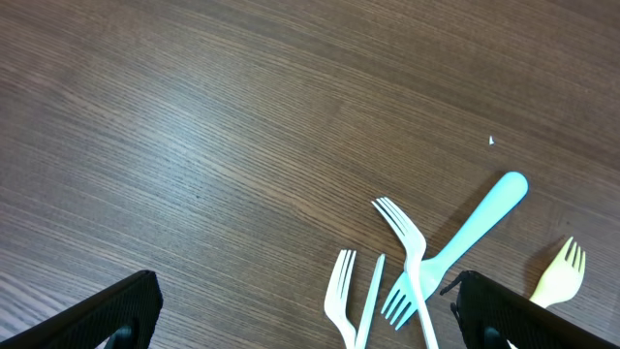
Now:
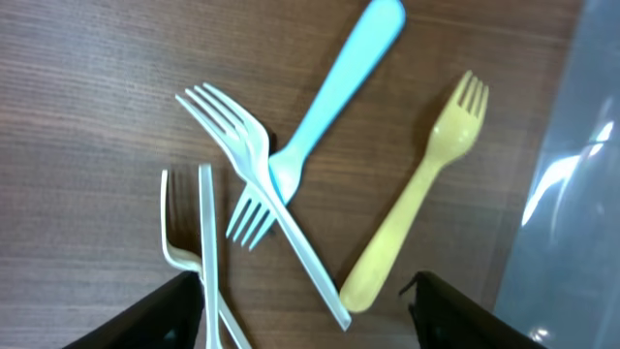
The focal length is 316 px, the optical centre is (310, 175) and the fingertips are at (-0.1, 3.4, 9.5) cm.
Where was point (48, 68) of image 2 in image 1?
[289, 161]
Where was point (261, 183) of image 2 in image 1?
[412, 279]
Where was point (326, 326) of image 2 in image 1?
out of view
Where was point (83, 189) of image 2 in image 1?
[280, 246]
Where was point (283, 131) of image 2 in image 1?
[430, 244]
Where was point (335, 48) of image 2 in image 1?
[476, 197]
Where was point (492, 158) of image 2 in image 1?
[588, 310]
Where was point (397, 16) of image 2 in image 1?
[523, 188]
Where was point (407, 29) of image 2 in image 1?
[526, 196]
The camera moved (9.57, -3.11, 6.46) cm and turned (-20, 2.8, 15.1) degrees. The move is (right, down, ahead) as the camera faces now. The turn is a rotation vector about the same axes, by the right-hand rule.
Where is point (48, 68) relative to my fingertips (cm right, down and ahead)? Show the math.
In image 1: (289, 161)
Lens distortion: small
Without the rotation = (289, 161) rotated by (20, -2.8, -15.1) degrees = (253, 54)
Shift in x = 253 - 48 = 205 px
Pixels from centre = 253 - 310 = -57 px
Depth = (focal length × move right - pixels from centre × move ahead) / shift = (316 × 9.57 - (-57) × 6.46) / 205 = (3024.12 - (-368.22)) / 205 = 3392.34 / 205 = 16.5 cm
Right of the camera ≈ -13.9 cm
Down from the camera ≈ -5.7 cm
From the fingertips = (right, down, depth) - fingertips = (-13.9, -5.7, 16.5) - (-0.1, 3.4, 9.5) = (-13.8, -9.1, 7.0) cm
Between the fingers? no
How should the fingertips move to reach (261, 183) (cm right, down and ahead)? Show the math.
In image 1: (412, 279)
Lens distortion: small
Without the rotation = (412, 279) rotated by (20, -2.8, -15.1) degrees = (400, 139)
Shift in x = 400 - 261 = 139 px
Pixels from centre = 400 - 310 = 90 px
Depth = (focal length × move right - pixels from centre × move ahead) / shift = (316 × 9.57 - 90 × 6.46) / 139 = (3024.12 - 581.4) / 139 = 2442.72 / 139 = 17.6 cm
Right of the camera = (x - centre x) × depth / focal length = (261 - 310) × 17.6 / 316 = -2.7 cm
Down from the camera = (y - centre y) × depth / focal length = (183 - 175) × 17.6 / 316 = 0.4 cm
From the fingertips = (right, down, depth) - fingertips = (-2.7, 0.4, 17.6) - (-0.1, 3.4, 9.5) = (-2.6, -3.0, 8.1) cm
Between the fingers? no
